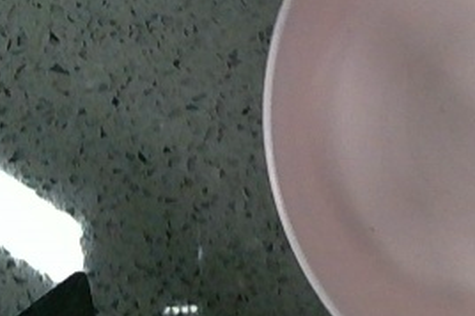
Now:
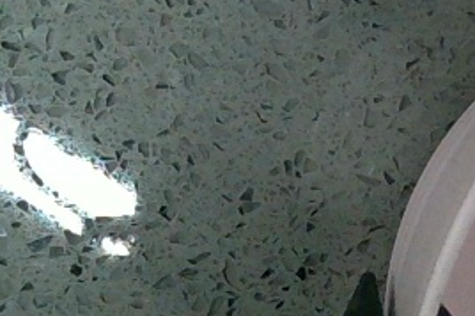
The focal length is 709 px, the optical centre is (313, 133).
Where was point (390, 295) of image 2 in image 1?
on the gripper
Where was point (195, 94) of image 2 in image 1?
out of view
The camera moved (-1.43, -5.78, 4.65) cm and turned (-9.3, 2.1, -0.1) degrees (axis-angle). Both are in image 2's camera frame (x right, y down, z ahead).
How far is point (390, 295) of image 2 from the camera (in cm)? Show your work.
Match in image 1: it moves with the camera, so can't triangulate
Depth ≈ 10.1 cm
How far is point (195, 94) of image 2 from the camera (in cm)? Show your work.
Match in image 1: out of view, so can't triangulate
Depth ≈ 11.4 cm
